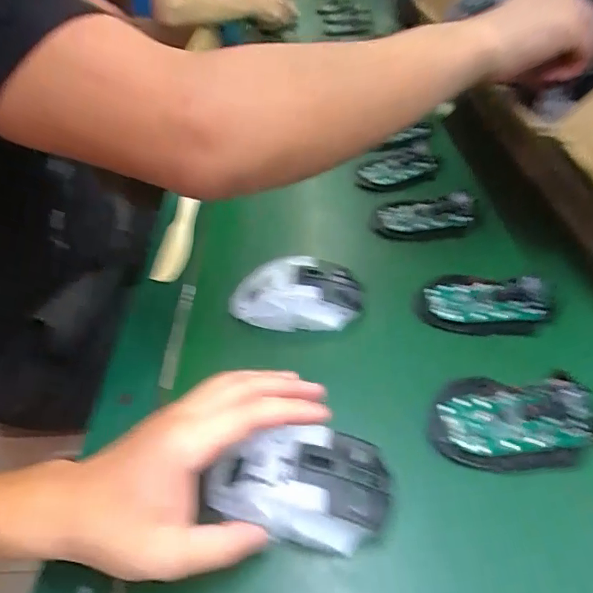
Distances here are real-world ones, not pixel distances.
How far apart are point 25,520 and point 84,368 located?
1.186 feet

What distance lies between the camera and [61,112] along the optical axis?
30.9 centimetres

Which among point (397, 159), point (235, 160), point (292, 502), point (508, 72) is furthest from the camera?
point (397, 159)

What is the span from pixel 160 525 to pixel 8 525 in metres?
0.079

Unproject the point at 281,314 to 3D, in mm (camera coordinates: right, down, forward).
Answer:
(-13, 16, 413)

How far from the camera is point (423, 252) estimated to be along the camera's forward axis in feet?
1.638

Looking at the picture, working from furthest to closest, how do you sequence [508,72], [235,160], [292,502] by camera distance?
[508,72]
[235,160]
[292,502]

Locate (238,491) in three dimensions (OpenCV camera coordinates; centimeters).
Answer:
(-3.5, 11.9, 29.1)

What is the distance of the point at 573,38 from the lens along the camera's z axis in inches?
15.22

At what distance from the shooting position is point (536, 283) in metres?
0.409

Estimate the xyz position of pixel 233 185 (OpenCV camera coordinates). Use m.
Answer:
(-0.043, -0.076, 0.327)

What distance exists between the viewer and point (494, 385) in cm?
35.1

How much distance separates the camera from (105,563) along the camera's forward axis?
237 mm

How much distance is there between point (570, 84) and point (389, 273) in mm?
223

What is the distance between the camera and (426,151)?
59.4 centimetres

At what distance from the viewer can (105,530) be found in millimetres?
233

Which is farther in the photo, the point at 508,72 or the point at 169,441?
the point at 508,72

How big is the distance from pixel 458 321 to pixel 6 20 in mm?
392

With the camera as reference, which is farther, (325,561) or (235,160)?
(235,160)

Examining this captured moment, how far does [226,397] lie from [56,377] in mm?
404

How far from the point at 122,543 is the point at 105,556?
0.039 feet

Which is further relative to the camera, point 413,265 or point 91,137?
point 413,265

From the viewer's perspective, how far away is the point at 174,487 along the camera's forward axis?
23.8 cm
